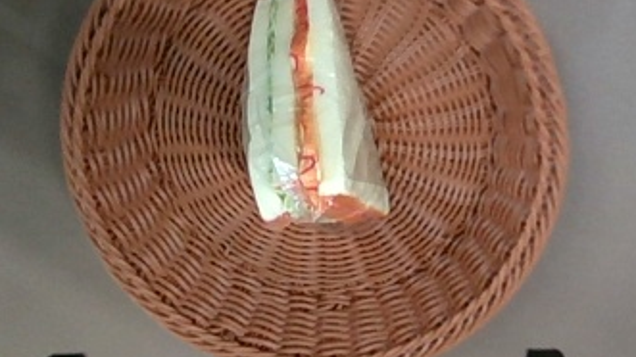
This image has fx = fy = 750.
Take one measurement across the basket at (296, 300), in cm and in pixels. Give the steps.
Real size: about 29.3 cm
Edge pixels: (62, 134), (565, 134)
Size in the image = 565 - 62 = 503 px
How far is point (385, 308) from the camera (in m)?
0.478
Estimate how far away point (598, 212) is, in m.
0.486
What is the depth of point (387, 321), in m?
0.470
